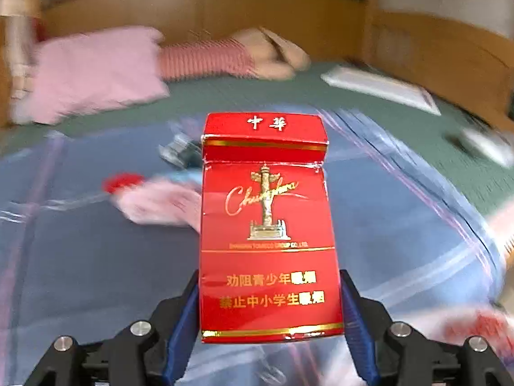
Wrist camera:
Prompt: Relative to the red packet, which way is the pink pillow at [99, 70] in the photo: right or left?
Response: left

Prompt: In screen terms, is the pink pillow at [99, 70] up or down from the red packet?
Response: up

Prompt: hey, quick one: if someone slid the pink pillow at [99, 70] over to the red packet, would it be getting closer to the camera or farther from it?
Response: closer

